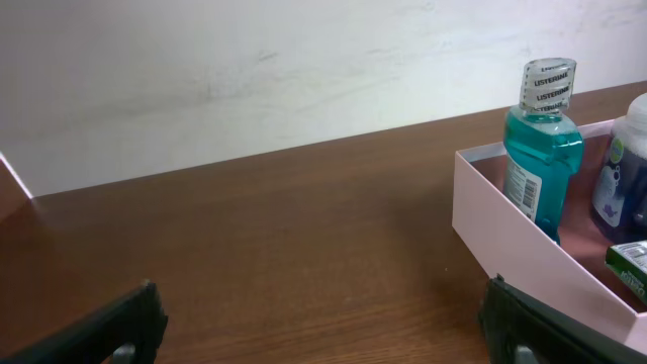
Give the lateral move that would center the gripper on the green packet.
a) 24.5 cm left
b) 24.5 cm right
b
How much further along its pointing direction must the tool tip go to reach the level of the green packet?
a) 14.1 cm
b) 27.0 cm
a
